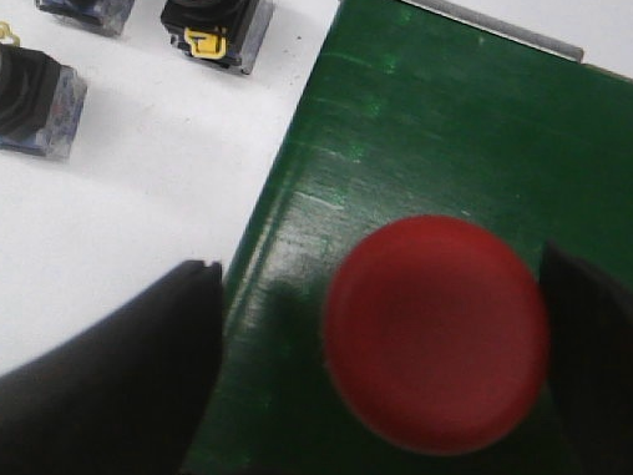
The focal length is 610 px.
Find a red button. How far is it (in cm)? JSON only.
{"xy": [435, 324], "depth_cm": 10.7}
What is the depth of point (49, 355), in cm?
7.9
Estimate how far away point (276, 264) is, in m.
0.176
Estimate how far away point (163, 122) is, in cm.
25.5
